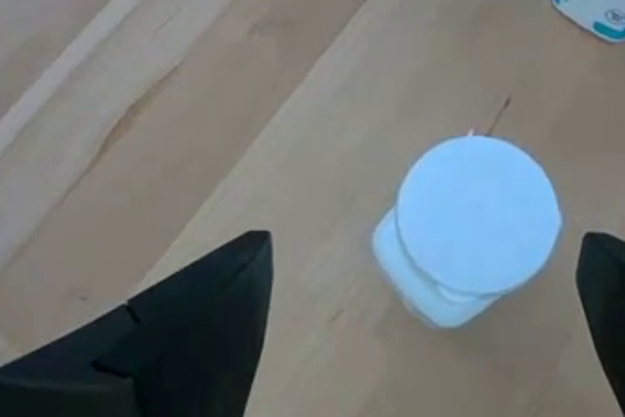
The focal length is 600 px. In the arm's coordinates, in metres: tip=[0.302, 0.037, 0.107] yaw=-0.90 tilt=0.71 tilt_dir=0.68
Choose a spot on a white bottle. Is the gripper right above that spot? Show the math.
White bottle: at (473, 224)
Spot straight below the gripper: (411, 306)
Error right in the image ≈ 0.014 m
Error up in the image ≈ 0.017 m
Image right, in the arm's axes = (cos(yaw), sin(yaw)) = (cos(-0.90), sin(-0.90)) = (0.622, -0.783)
Image up, in the arm's axes = (-sin(yaw), cos(yaw)) = (0.783, 0.622)
Move = error right · image right + error up · image up = 0.014 · (0.622, -0.783) + 0.017 · (0.783, 0.622) = (0.022, 0.000) m
New position = tip + move = (0.302, 0.037) + (0.022, 0.000) = (0.324, 0.037) m
Distance to move = √(0.022² + 0.000²) = 0.022 m
Lined up (within 0.02 m)? 0.022 ≥ 0.02, so no
